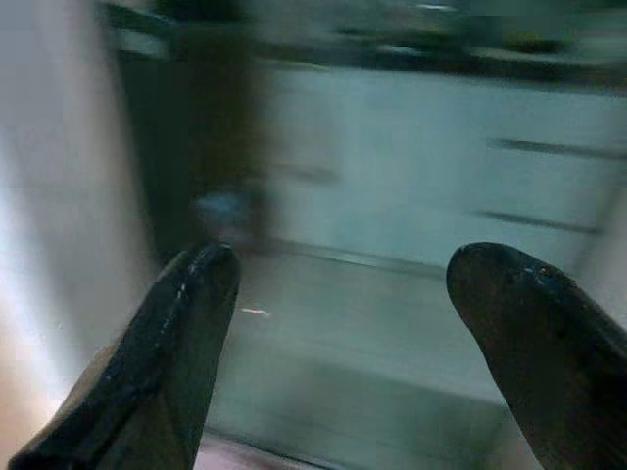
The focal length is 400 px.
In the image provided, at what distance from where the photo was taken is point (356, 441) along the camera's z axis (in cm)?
83.8

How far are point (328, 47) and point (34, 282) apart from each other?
69.5cm

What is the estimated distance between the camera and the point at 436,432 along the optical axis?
856 mm

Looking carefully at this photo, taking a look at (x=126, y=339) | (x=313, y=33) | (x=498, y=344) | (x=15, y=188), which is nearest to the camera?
(x=126, y=339)

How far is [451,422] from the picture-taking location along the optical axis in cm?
87.2

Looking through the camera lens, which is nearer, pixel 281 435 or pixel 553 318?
pixel 553 318

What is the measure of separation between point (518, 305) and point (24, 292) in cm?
44.5

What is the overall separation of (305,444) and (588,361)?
0.88m

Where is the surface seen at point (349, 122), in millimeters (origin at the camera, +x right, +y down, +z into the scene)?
(74, -233, 859)

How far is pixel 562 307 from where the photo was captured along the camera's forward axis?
66mm

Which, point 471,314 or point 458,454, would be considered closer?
point 471,314

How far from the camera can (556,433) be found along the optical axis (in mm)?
68

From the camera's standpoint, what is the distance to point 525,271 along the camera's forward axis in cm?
7.5

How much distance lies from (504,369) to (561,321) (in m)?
0.02

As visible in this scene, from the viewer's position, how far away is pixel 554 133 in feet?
2.62

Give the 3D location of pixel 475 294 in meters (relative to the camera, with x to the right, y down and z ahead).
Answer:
(0.037, 0.015, 0.092)

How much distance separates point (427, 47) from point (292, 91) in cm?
29.3

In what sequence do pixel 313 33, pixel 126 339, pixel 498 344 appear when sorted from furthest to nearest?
pixel 313 33, pixel 498 344, pixel 126 339

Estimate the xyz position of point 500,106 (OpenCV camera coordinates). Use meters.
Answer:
(0.378, -0.253, 0.805)

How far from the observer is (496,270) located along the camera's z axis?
0.08 metres

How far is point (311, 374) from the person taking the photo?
96.9 centimetres

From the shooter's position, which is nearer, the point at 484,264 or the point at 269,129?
the point at 484,264

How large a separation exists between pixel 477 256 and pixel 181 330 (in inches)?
2.56
